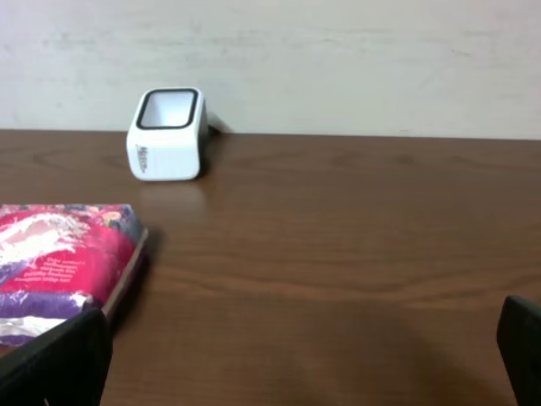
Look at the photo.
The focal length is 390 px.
Depth ordering question: pixel 139,263 in front of pixel 529,154 relative to the camera?
A. No B. Yes
B
does pixel 143,397 sit closer to the lens than pixel 435,248 does
A. No B. Yes
B
Depth of pixel 485,62 from the viewer?
A. 4.1 inches B. 20.0 inches C. 9.1 inches
B
How much farther off is pixel 25,39 than pixel 436,394?
A. 7.5 inches B. 14.1 inches
B
